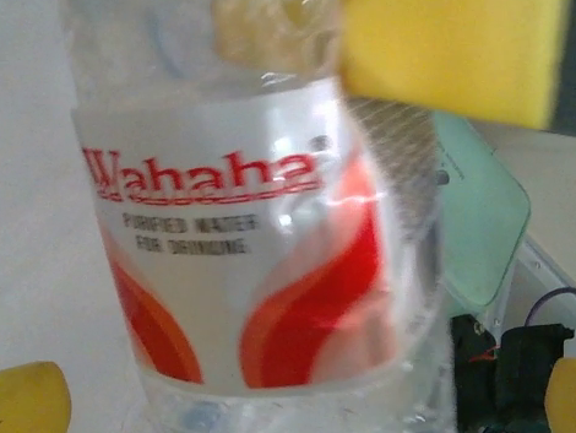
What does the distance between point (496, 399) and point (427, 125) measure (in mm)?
415

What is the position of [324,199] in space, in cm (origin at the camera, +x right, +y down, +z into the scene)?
(0.5, -0.3, 7.1)

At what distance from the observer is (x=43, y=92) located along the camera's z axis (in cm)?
40.1

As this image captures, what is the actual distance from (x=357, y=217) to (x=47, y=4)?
0.47 metres

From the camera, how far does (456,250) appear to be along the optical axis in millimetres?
472

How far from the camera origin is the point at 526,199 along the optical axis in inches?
22.67

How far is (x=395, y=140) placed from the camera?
0.278 ft

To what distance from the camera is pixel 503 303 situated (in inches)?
24.50

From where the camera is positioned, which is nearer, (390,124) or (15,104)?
(390,124)

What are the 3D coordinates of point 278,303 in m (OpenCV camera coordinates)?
(-0.001, 0.014, 0.075)

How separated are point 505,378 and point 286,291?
42.2cm

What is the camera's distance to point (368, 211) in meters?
0.07

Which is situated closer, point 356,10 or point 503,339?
point 356,10

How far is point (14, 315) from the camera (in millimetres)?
334

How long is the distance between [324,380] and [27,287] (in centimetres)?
32.5

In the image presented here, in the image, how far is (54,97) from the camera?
0.41m

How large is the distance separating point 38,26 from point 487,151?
1.611ft

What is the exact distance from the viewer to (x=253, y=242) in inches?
2.82

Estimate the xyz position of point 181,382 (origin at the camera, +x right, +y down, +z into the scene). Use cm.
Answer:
(-1.8, 2.9, 8.5)

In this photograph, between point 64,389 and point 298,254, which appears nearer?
point 298,254

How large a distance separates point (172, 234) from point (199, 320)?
0.050 feet

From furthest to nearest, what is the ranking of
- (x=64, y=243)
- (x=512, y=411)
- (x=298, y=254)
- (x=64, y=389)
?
(x=512, y=411) > (x=64, y=243) > (x=64, y=389) > (x=298, y=254)

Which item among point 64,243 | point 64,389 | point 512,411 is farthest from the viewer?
point 512,411
